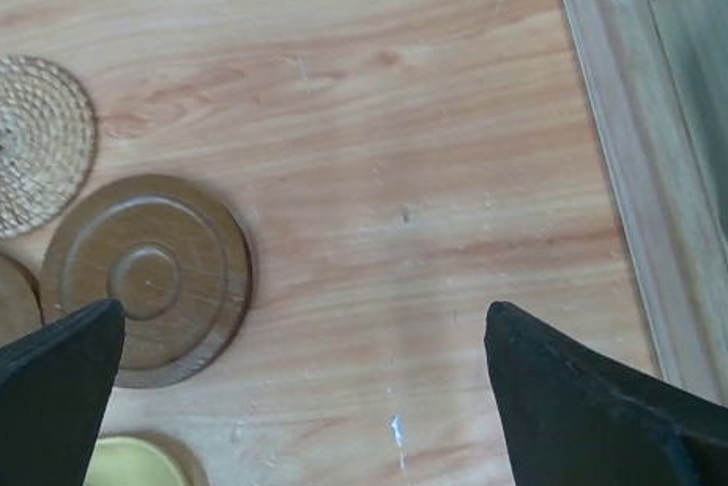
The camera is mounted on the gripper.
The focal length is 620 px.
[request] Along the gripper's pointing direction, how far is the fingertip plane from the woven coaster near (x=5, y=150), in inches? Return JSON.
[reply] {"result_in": 7.0}
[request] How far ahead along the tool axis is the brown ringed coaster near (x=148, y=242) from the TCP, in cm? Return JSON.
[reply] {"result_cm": 12.1}
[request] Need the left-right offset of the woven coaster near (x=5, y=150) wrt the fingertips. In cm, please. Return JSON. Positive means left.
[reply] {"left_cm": 17.5}
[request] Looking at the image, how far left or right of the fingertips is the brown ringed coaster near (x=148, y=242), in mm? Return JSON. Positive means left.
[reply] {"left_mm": 86}
